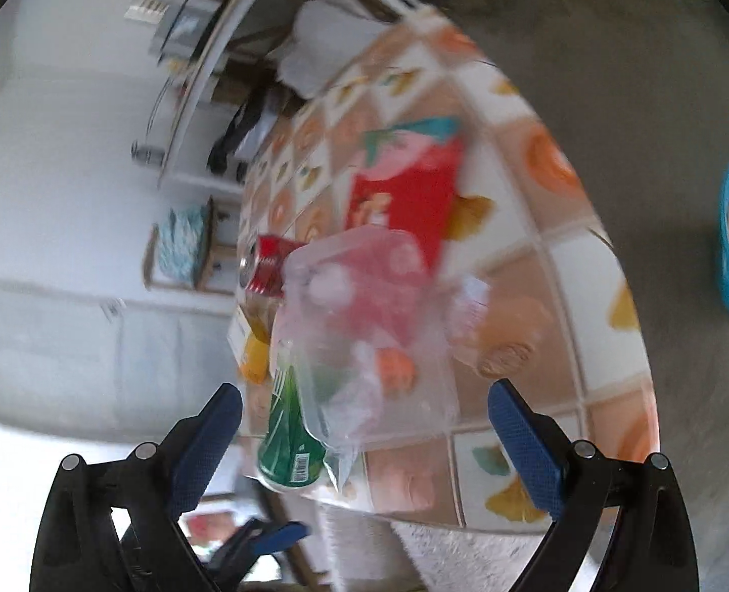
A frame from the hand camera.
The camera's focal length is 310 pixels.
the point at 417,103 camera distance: 267mm
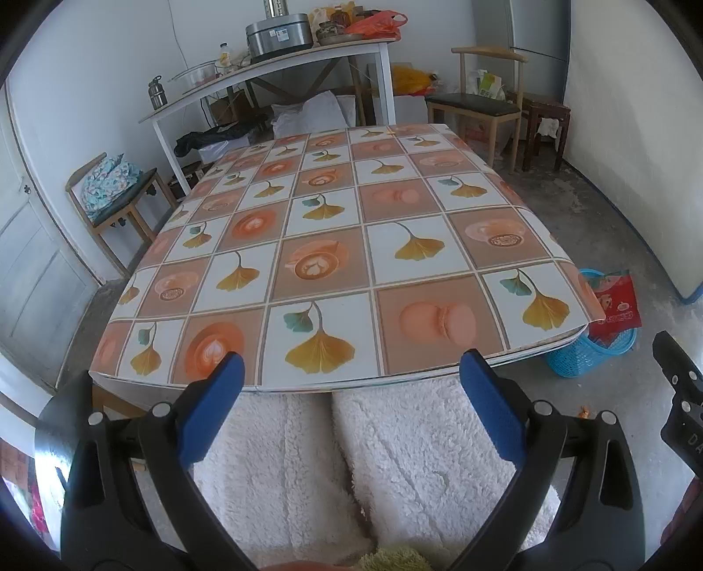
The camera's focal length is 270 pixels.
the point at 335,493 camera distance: 185mm
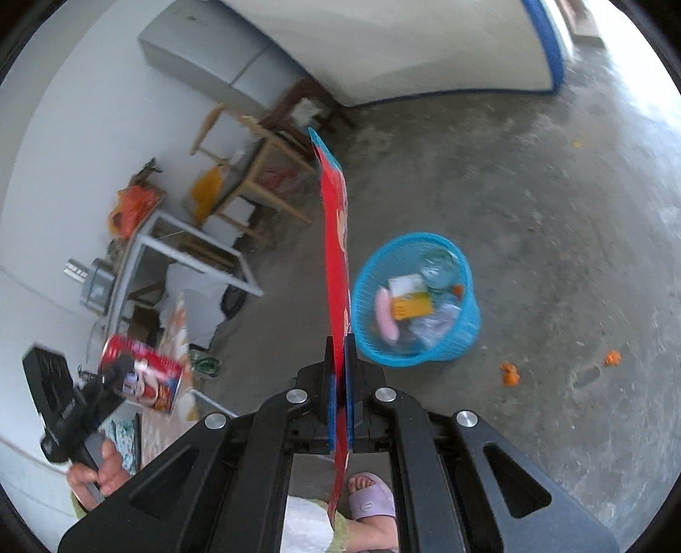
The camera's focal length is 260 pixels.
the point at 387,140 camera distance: 1081mm
